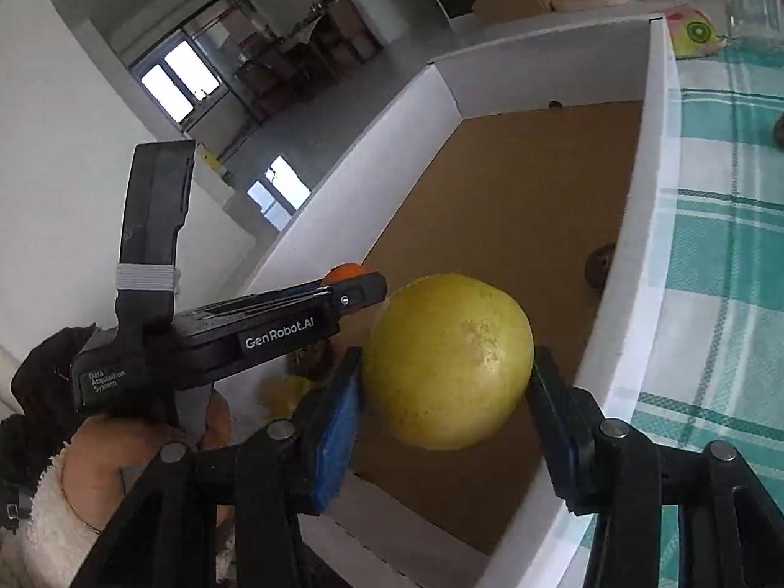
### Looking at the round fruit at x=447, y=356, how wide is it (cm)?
4.5 cm

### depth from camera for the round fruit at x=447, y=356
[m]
0.094 m

